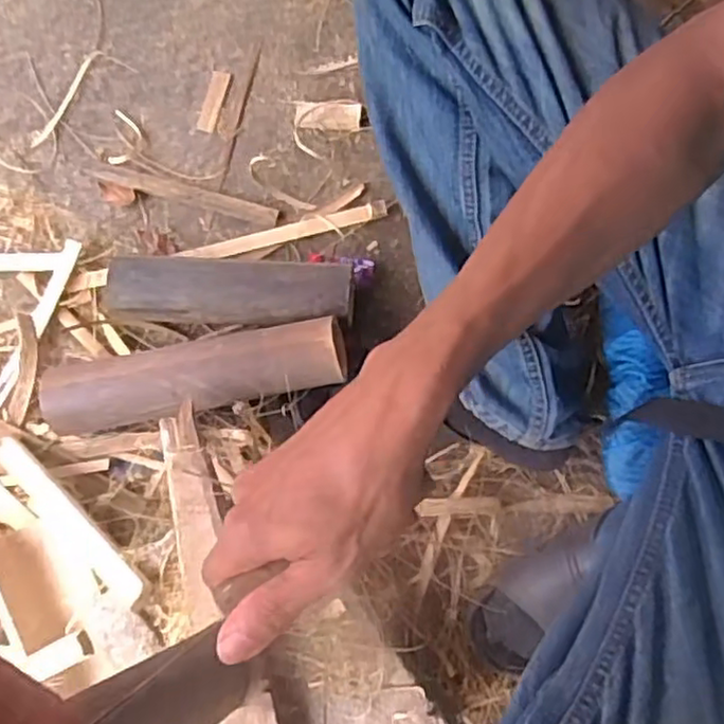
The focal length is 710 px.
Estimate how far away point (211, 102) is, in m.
0.814
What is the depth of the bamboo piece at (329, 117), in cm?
80.2
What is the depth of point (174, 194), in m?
0.783
